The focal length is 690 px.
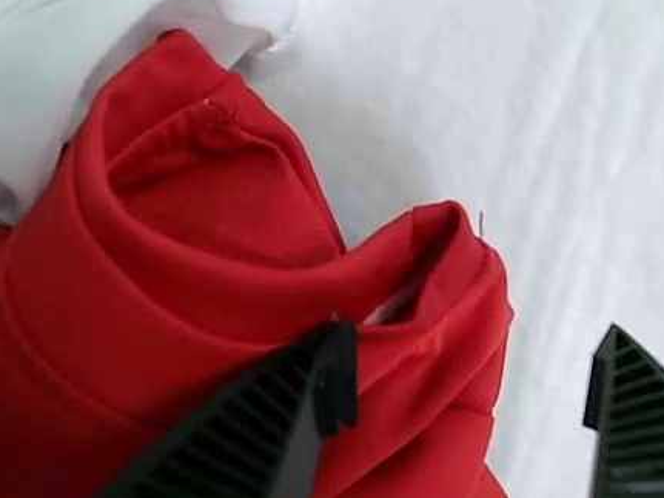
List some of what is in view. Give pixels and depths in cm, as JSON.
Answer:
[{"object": "white cloth", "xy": [50, 2], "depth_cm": 13.3}, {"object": "red shirt", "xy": [202, 324], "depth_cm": 11.6}]

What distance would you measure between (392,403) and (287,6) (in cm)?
8.6

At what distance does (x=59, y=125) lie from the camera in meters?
0.123

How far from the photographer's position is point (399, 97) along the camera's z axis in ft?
0.587

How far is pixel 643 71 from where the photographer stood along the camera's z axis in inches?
6.53

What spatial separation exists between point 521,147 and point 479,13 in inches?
1.37

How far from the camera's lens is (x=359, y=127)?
183mm

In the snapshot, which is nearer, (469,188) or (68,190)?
(68,190)

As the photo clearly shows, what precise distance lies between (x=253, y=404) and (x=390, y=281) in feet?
0.120

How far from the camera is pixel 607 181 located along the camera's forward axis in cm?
17.3

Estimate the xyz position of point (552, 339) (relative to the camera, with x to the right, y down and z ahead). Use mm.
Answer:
(59, 25, 184)

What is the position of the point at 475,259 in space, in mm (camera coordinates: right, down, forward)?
(28, 2, 136)

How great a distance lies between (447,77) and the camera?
0.176 meters

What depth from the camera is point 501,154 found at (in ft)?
0.580

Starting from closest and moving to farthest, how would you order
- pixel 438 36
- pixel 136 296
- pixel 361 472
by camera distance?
pixel 136 296, pixel 361 472, pixel 438 36

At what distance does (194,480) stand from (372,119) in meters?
0.113

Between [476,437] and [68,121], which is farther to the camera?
[476,437]

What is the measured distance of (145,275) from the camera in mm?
112
